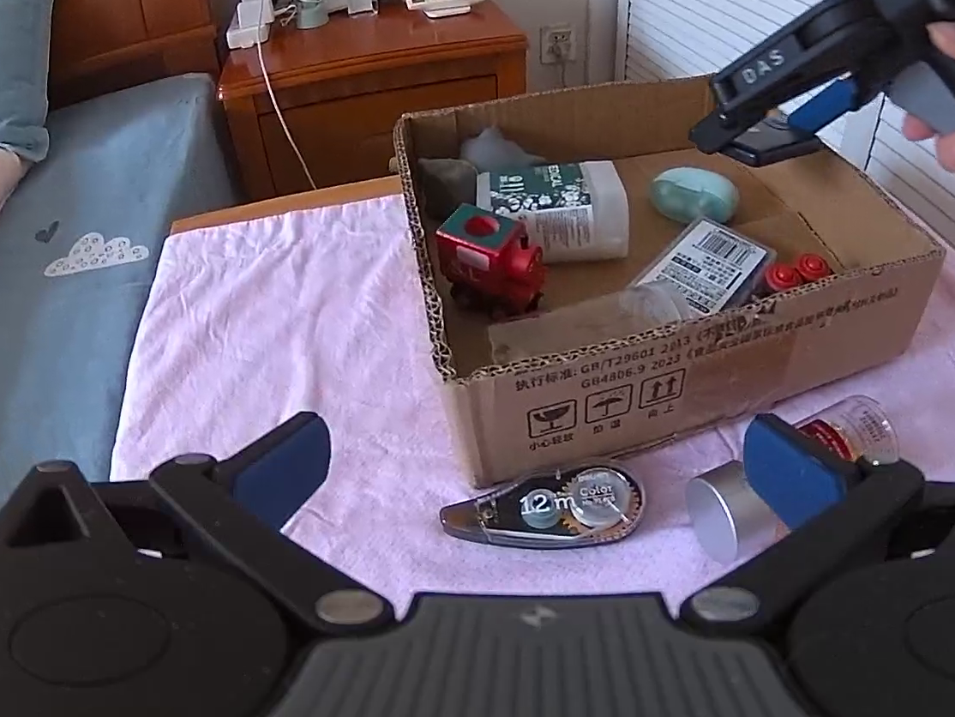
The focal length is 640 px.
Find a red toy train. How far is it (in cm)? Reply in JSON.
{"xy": [494, 269], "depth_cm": 30.9}
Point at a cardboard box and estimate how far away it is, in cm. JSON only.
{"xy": [641, 389], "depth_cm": 25.9}
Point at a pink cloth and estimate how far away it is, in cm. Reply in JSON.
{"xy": [270, 320], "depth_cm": 36.3}
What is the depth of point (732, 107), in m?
0.265
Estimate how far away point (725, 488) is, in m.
0.227
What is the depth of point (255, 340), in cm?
35.0
